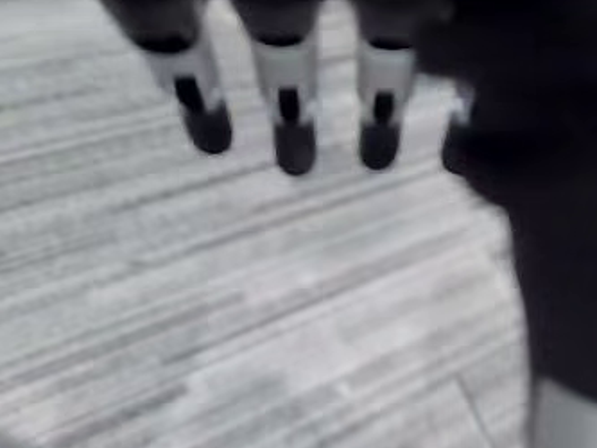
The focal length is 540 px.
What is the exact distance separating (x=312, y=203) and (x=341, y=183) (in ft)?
0.157

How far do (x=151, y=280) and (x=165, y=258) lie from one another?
27 mm

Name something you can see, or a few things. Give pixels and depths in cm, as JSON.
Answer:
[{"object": "grey striped floor", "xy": [18, 242], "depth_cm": 53.5}]

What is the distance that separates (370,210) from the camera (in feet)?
2.158

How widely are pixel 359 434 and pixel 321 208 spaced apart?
10.21 inches

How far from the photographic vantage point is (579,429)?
0.109 meters

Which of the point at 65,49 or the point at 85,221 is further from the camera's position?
the point at 65,49

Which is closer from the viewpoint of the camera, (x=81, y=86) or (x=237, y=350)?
(x=237, y=350)

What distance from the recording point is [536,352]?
11.2cm

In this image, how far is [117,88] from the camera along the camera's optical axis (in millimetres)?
620

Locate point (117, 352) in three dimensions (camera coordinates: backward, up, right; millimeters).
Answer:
(-522, -123, -174)

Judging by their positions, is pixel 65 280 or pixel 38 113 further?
pixel 38 113

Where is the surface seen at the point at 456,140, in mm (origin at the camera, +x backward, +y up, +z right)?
(-100, 16, 29)

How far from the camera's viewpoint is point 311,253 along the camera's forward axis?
24.21 inches

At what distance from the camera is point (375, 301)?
617 mm

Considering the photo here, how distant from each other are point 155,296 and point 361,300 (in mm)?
226

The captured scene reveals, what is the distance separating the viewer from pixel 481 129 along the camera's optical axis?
3.62 inches

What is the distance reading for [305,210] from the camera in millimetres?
633
